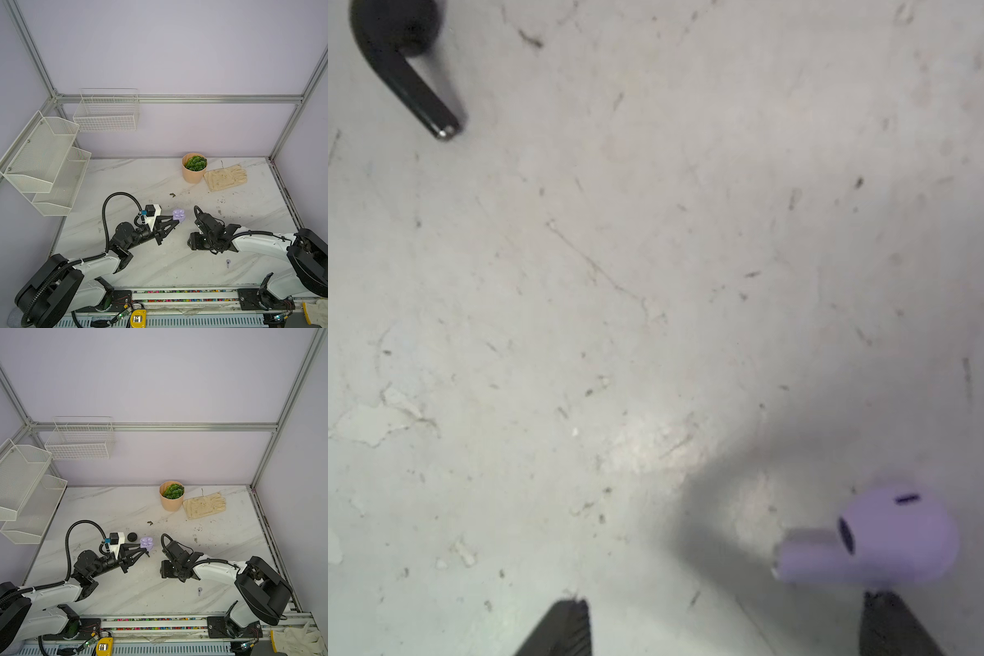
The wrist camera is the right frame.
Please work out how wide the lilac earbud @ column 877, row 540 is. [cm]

about 1.5 centimetres

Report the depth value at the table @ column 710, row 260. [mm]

about 101 millimetres

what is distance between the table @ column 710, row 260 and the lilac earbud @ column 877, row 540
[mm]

about 52 millimetres

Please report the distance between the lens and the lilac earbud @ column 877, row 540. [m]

about 0.088 metres

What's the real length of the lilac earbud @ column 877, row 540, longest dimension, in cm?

about 3.2 centimetres

